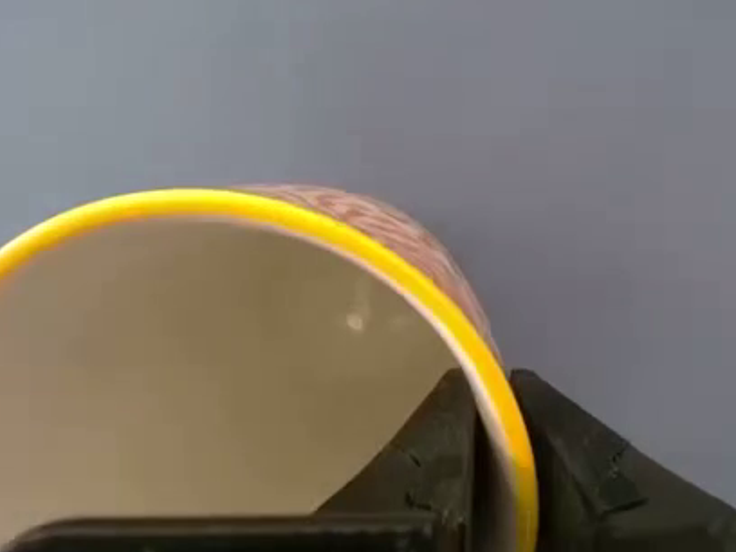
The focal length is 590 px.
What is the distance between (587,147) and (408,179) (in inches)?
2.28

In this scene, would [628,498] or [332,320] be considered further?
[332,320]

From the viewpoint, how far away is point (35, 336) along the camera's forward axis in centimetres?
11.1

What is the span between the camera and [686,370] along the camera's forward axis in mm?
185

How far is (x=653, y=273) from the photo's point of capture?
0.597 feet

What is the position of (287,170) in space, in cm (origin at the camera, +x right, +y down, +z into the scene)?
(-2.5, -3.4, 19.6)

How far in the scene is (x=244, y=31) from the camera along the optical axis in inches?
7.55

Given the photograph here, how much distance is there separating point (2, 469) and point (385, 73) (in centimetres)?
14.3

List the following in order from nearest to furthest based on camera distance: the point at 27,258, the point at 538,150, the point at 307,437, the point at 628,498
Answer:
the point at 628,498
the point at 27,258
the point at 307,437
the point at 538,150

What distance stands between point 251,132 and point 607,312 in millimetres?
131

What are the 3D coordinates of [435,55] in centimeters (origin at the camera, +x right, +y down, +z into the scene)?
(2.2, -6.9, 18.4)

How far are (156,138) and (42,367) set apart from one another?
108 mm

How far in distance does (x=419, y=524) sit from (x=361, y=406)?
4.94 inches

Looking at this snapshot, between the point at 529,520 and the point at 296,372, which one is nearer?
the point at 529,520

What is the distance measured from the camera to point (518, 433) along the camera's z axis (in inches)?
3.07

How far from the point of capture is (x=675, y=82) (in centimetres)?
17.3

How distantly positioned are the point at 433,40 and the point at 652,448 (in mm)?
154

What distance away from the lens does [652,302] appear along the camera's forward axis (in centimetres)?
18.3

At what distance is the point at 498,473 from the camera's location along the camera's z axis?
0.259ft

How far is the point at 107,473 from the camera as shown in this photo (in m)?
0.12

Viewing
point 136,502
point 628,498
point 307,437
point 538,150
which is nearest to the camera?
point 628,498

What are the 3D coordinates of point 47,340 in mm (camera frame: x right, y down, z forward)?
(-58, 12, 113)
